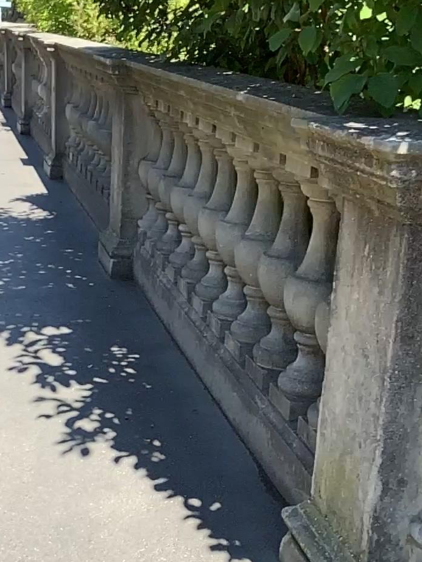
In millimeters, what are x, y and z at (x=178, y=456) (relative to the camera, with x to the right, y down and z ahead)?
(-98, 530, 2920)

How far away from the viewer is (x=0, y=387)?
3388 millimetres

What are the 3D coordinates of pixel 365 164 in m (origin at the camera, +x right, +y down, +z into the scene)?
(0.30, -0.22, 1.93)

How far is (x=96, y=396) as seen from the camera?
3.36 meters

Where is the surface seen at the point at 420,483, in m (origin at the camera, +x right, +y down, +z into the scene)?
(0.42, 0.41, 1.95)

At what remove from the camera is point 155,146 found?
14.7 ft

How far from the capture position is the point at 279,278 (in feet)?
9.63

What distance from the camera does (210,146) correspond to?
3.64m

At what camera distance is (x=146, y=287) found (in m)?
4.64

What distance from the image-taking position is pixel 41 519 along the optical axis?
98.4 inches

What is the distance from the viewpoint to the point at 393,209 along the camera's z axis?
6.12 ft

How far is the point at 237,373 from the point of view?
10.3 ft
